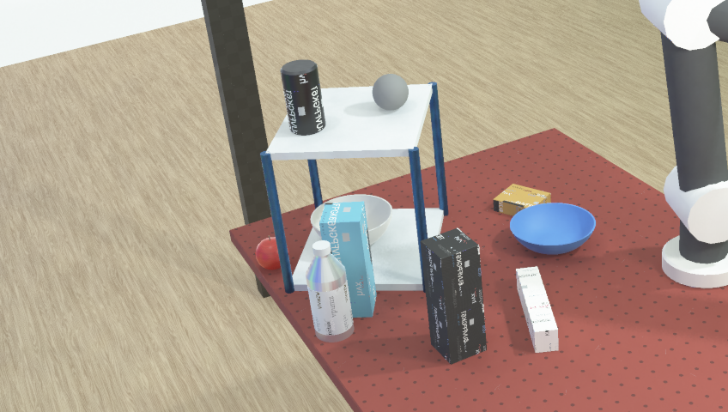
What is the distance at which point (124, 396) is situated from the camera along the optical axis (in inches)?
124.55

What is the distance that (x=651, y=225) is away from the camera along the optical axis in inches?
80.07

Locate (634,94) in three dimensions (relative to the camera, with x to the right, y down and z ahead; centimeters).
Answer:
(119.0, -48.8, 463.4)

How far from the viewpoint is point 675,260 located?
6.087 ft

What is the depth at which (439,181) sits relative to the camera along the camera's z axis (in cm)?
212.1

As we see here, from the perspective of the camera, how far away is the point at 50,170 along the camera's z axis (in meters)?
4.655

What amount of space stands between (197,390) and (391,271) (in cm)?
136.8

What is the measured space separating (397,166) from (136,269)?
3.753ft

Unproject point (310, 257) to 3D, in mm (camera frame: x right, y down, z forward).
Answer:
(-104, 99, 2051)

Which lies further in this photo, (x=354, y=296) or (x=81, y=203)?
(x=81, y=203)

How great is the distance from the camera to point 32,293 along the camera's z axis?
3754mm

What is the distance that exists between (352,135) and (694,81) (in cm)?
58.3

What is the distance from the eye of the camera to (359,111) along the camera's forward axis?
6.412 ft

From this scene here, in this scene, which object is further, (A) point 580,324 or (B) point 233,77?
(B) point 233,77

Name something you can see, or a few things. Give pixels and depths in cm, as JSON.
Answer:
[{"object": "bottle", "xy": [329, 295], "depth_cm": 177.4}]

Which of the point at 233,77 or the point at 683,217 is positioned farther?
the point at 233,77

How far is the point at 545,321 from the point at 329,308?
36.1cm

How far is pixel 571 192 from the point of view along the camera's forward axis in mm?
2182
